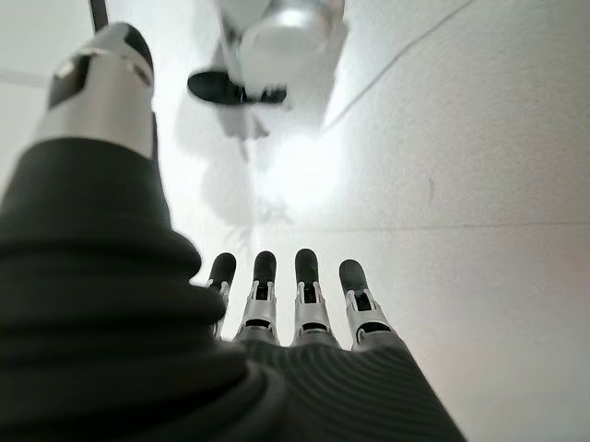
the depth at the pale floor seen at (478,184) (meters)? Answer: 0.61
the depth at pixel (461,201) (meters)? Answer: 0.62
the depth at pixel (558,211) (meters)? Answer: 0.62
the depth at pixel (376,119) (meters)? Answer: 0.57
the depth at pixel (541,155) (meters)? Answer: 0.59
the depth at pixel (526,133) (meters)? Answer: 0.58
